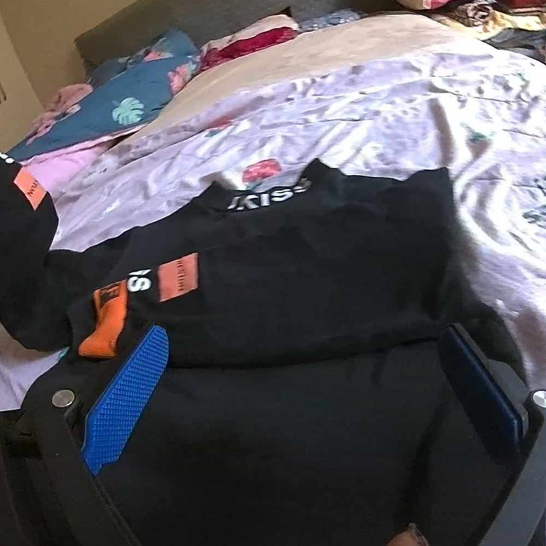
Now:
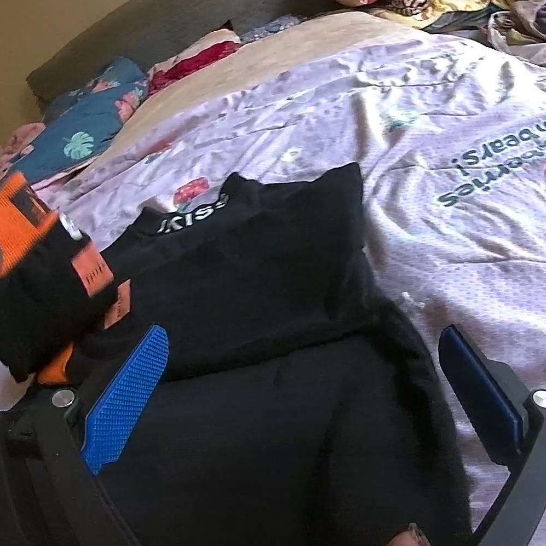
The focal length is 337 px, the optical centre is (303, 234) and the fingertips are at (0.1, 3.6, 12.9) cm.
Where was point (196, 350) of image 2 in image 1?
[274, 338]
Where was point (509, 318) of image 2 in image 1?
out of view
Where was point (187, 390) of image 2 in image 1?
[263, 379]
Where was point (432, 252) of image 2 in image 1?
[522, 265]
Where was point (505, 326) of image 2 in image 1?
out of view
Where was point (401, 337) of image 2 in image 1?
[500, 342]
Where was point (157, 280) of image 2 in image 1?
[229, 258]
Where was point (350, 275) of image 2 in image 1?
[451, 278]
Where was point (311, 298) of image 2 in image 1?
[409, 296]
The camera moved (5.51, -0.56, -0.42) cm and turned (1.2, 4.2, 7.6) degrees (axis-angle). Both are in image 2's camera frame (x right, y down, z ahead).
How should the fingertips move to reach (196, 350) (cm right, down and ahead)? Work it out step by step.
Match in image 1: (274, 338)
Lens distortion: too large to triangulate
Depth ≈ 22.9 cm
Right of the camera ≈ -7.9 cm
Down from the camera ≈ 8.5 cm
Offset = (right, down, depth) − fingertips = (-7.9, 8.5, 22.9) − (0.1, 3.6, 12.9) = (-8.0, 4.9, 10.0) cm
Would closing now pinch that exact spot? no
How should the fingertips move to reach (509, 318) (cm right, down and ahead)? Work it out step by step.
Match in image 1: out of view, so can't triangulate
Depth ≈ 15.9 cm
Right of the camera ≈ 11.5 cm
Down from the camera ≈ 4.7 cm
Offset = (right, down, depth) − fingertips = (11.5, 4.7, 15.9) − (0.1, 3.6, 12.9) = (11.4, 1.1, 3.0) cm
Would closing now pinch that exact spot? no
